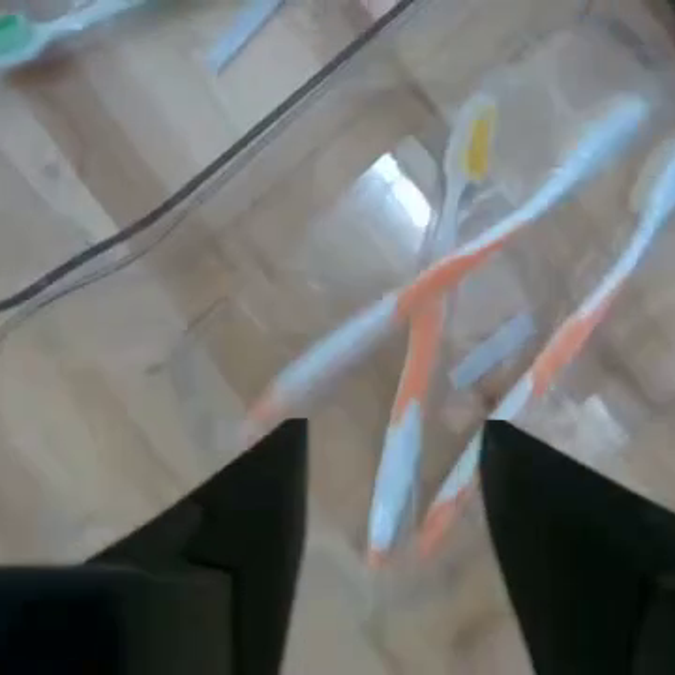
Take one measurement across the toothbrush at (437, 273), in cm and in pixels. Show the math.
Real span: about 20.5 cm
Edge pixels: (242, 431), (647, 103)
Span in pixels = sqrt((647 - 242)^2 + (431 - 103)^2) = 521 px
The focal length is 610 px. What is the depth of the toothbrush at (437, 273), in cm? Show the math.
Distance from the camera = focal length * real span / span in pixels = 610 * 20.5 / 521 = 24.0 cm
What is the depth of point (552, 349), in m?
0.239
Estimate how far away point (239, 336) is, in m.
0.248
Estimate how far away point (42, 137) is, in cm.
24.9
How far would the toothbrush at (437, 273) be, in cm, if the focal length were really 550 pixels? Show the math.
Distance from the camera = focal length * real span / span in pixels = 550 * 20.5 / 521 = 21.6 cm
